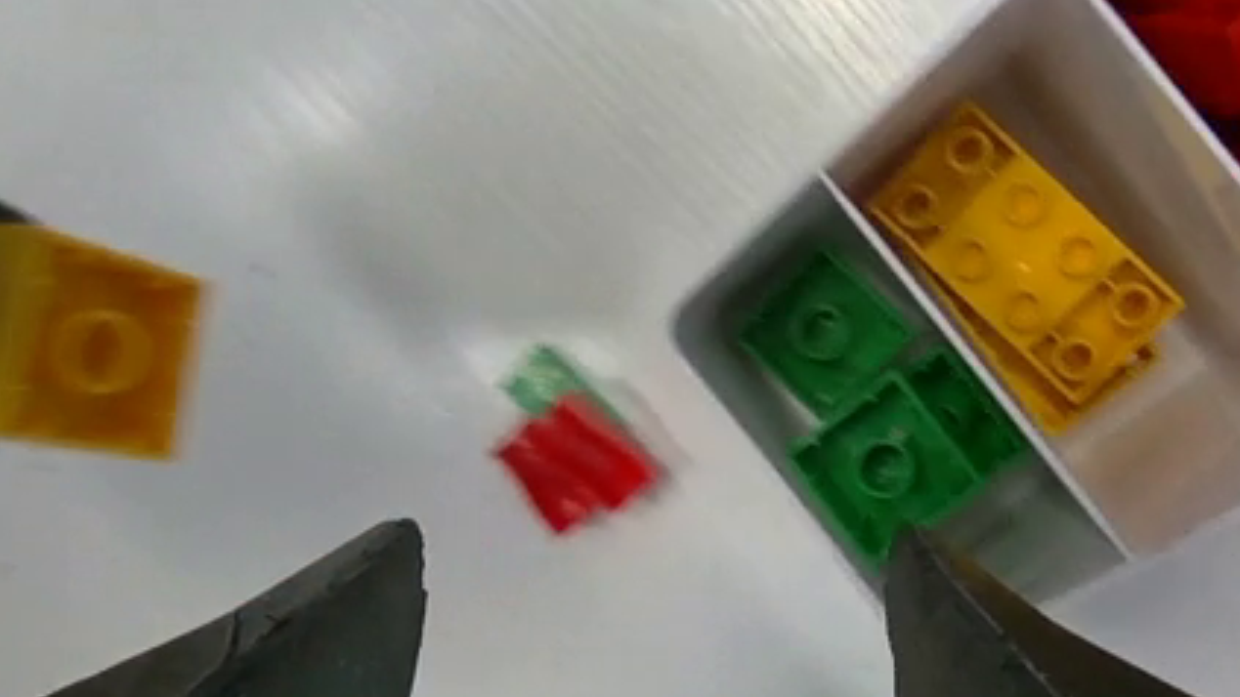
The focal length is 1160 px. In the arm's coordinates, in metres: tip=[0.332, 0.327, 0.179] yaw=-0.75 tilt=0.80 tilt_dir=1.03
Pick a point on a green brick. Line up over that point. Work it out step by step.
Green brick: at (822, 332)
Going straight down, the gripper lands at: (773, 443)
Offset right in the image ≈ 0.006 m
Offset up in the image ≈ 0.022 m
Image right, in the arm's axes = (cos(yaw), sin(yaw)) = (cos(-0.75), sin(-0.75)) = (0.732, -0.682)
Image up, in the arm's axes = (-sin(yaw), cos(yaw)) = (0.682, 0.732)
Move = offset right × image right + offset up × image up = 0.006 × (0.732, -0.682) + 0.022 × (0.682, 0.732) = (0.019, 0.012) m
New position = tip + move = (0.332, 0.327) + (0.019, 0.012) = (0.351, 0.339) m
Distance to move = √(0.019² + 0.012²) = 0.022 m
Already lined up (within 0.02 m)? 0.022 ≥ 0.02, so no
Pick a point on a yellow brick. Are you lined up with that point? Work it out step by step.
Yellow brick: at (65, 341)
Going straight down, the gripper lands at: (773, 443)
Offset right in the image ≈ -0.093 m
Offset up in the image ≈ 0.025 m
Image right, in the arm's axes = (cos(yaw), sin(yaw)) = (cos(-0.75), sin(-0.75)) = (0.732, -0.682)
Image up, in the arm's axes = (-sin(yaw), cos(yaw)) = (0.682, 0.732)
Move = offset right × image right + offset up × image up = -0.093 × (0.732, -0.682) + 0.025 × (0.682, 0.732) = (-0.051, 0.082) m
New position = tip + move = (0.332, 0.327) + (-0.051, 0.082) = (0.281, 0.409) m
Distance to move = √((-0.051)² + 0.082²) = 0.097 m
Lined up (within 0.02 m)? 0.097 ≥ 0.02, so no
